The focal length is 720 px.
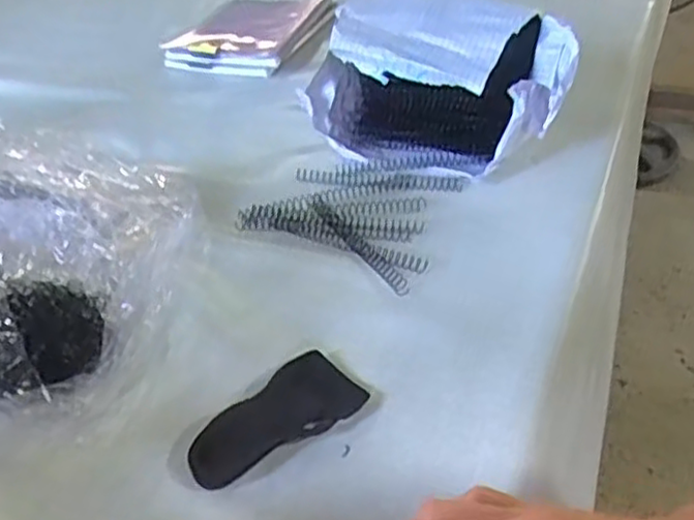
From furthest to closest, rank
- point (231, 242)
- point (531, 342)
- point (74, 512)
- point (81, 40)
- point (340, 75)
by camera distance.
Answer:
1. point (81, 40)
2. point (340, 75)
3. point (231, 242)
4. point (531, 342)
5. point (74, 512)

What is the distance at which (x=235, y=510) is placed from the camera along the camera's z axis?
435 millimetres

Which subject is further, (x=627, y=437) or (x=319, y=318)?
(x=627, y=437)

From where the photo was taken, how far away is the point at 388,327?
0.535 metres

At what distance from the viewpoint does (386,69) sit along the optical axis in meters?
0.633

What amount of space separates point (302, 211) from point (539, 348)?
0.241 metres

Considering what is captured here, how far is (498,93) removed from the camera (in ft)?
2.112

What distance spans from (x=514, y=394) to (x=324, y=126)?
13.89 inches

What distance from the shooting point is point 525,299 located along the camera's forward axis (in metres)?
0.543

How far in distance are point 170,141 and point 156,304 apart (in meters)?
0.306

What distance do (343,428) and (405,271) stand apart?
6.00 inches

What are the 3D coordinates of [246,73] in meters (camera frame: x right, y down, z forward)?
(-0.119, -0.223, 0.885)

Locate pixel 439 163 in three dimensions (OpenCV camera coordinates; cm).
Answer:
(8.7, -8.9, 67.2)

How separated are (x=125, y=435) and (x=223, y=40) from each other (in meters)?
0.576

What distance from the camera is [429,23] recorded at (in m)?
0.655

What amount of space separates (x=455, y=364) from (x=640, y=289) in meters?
1.257

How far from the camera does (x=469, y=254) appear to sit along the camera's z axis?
576 millimetres

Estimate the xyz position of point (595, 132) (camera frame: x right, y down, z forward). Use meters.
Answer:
(0.241, -0.123, 0.692)

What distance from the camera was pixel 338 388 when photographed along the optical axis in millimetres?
483

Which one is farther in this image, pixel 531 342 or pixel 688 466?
pixel 688 466

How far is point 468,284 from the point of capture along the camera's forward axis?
55.1cm

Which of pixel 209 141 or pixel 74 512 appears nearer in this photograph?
pixel 74 512

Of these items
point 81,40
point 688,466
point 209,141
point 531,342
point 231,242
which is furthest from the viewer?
point 688,466
